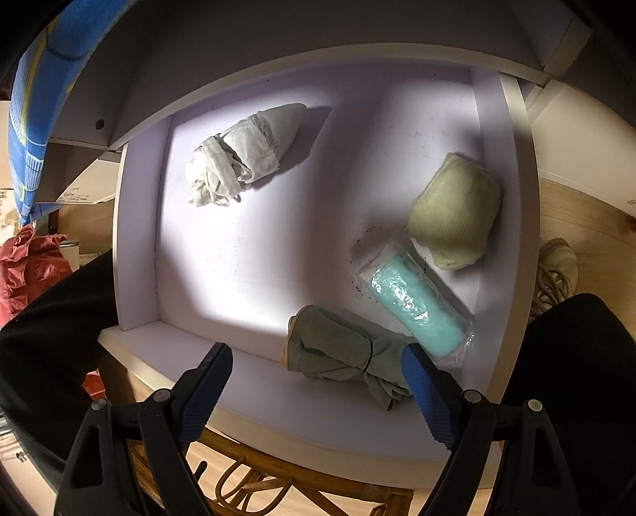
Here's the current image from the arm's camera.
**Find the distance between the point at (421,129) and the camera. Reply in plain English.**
Depth: 8.0 inches.

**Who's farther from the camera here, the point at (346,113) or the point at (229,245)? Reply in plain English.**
The point at (229,245) sits farther back.

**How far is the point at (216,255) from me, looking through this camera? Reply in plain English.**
Approximately 12.0 inches.

